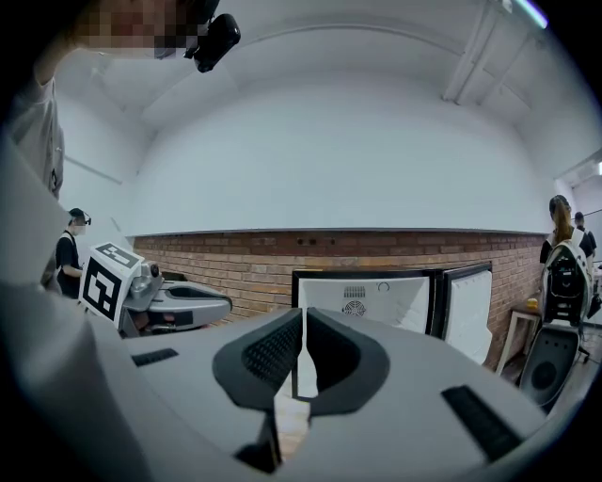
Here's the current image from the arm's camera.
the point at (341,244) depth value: 78.6 centimetres
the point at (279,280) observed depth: 82.3 centimetres
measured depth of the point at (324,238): 80.7 centimetres
